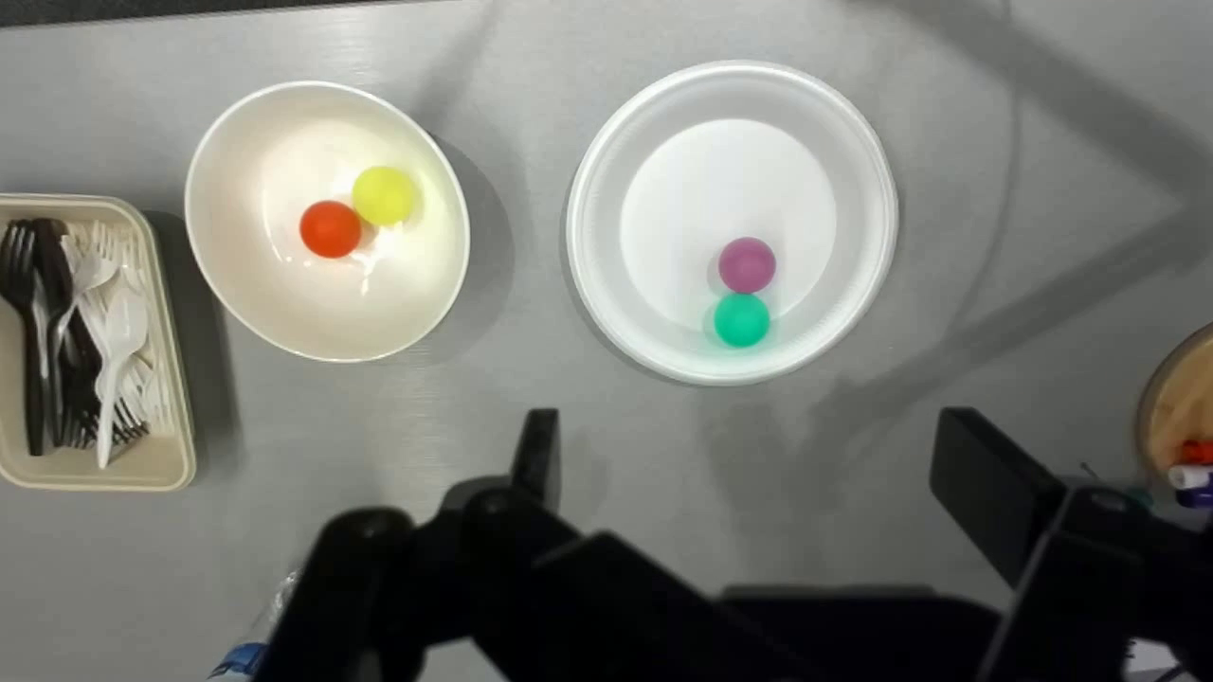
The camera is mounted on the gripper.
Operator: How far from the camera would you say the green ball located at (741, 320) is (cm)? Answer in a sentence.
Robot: The depth of the green ball located at (741, 320) is 48.8 centimetres.
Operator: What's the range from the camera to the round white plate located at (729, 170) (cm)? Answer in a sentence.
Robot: From the lens, the round white plate located at (729, 170) is about 48.8 centimetres away.
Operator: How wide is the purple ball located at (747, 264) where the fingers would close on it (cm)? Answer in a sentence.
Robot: Width-wise, the purple ball located at (747, 264) comes in at 3.9 centimetres.
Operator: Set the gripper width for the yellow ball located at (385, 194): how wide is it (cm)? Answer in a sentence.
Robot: The physical width of the yellow ball located at (385, 194) comes out to 4.4 centimetres.
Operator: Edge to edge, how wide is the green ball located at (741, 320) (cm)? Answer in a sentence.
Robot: Width-wise, the green ball located at (741, 320) comes in at 4.1 centimetres.
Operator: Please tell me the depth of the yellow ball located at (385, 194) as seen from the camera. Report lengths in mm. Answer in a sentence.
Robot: The estimated depth of the yellow ball located at (385, 194) from the camera is 463 millimetres.
